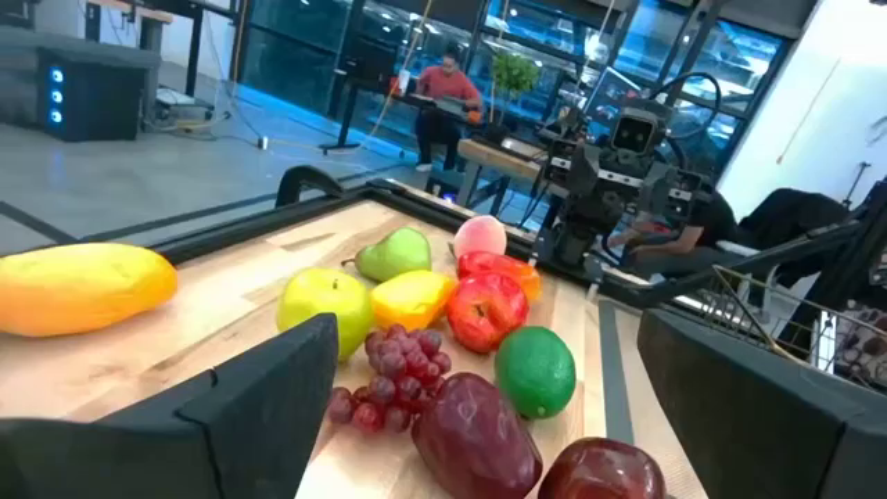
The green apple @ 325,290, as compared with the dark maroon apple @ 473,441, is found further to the left in the image.
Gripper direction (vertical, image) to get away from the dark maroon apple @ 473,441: up.
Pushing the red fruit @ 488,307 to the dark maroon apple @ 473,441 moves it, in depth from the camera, closer
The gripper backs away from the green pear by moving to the right.
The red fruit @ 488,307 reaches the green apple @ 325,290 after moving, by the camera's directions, 14 cm to the left, 2 cm up and 8 cm back.
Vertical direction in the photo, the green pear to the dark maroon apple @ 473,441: down.
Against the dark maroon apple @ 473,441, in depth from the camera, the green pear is farther.
